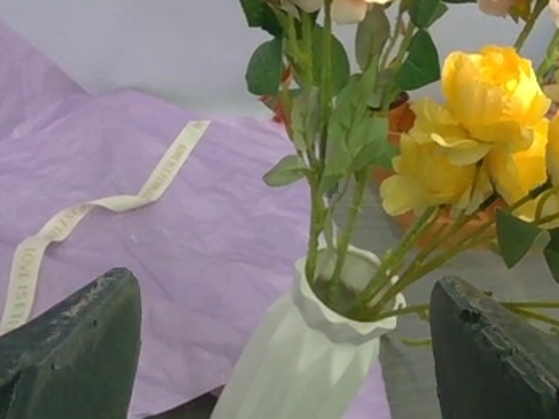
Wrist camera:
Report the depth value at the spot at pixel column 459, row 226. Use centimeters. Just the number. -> 30.4
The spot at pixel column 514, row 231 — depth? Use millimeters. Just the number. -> 269
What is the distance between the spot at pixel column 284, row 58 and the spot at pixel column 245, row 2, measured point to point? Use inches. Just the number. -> 1.4
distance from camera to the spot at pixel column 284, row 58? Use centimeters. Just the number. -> 33.1
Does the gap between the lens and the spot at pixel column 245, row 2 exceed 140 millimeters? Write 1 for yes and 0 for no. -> 1
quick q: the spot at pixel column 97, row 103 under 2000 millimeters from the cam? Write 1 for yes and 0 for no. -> 1
